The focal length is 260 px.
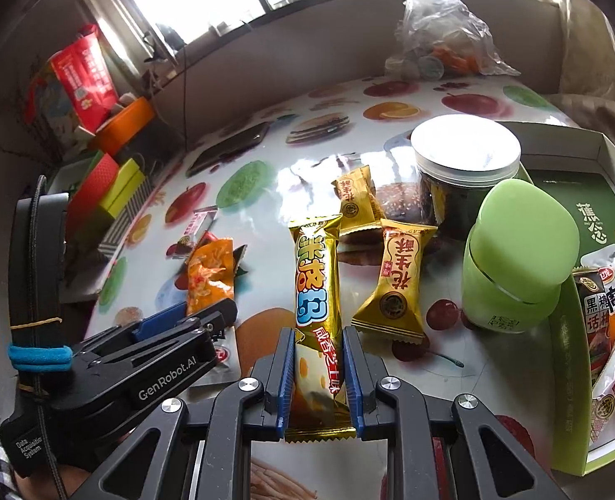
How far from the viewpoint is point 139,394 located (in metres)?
0.07

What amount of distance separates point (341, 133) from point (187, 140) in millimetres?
500

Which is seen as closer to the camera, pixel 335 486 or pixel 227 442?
pixel 227 442

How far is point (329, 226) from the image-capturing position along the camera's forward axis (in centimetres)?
15.1

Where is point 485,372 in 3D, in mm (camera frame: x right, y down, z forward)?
(91, 61, 97)

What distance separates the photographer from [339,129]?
0.31 m

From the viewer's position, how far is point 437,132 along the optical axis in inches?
5.19

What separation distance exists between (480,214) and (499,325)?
5.5cm

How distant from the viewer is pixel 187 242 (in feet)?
0.82

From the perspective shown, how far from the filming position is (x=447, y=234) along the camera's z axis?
152 mm

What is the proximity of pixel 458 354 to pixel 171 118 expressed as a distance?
0.76 m

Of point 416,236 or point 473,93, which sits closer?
point 416,236

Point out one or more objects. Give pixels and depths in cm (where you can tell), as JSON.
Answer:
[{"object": "clear jar", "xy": [462, 164]}, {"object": "pale green jar", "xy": [520, 251], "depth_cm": 6.8}, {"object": "long gold snack bar", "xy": [317, 276], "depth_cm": 12.7}, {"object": "open green box", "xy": [566, 360]}]

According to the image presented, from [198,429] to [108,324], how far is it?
0.32m

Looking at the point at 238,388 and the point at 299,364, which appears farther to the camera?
the point at 299,364

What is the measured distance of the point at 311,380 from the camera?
95mm

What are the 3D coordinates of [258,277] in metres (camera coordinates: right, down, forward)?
(-0.039, 0.021, 0.199)

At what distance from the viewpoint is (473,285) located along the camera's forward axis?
91mm
